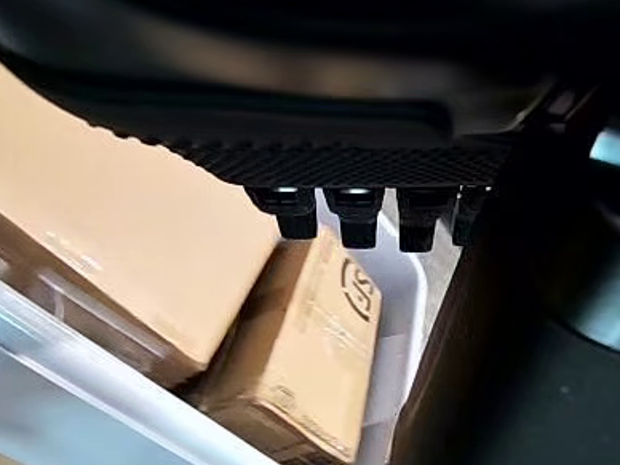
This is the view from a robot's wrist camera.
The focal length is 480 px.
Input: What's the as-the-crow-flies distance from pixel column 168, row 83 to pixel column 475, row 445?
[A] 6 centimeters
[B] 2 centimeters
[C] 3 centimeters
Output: [A]
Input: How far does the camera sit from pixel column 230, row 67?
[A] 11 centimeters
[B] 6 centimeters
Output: [B]
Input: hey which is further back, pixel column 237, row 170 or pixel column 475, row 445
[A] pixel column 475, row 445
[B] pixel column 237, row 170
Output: [B]
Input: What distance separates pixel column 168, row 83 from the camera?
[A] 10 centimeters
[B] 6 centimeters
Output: [B]
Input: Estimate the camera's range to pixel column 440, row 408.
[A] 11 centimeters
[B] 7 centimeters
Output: [B]
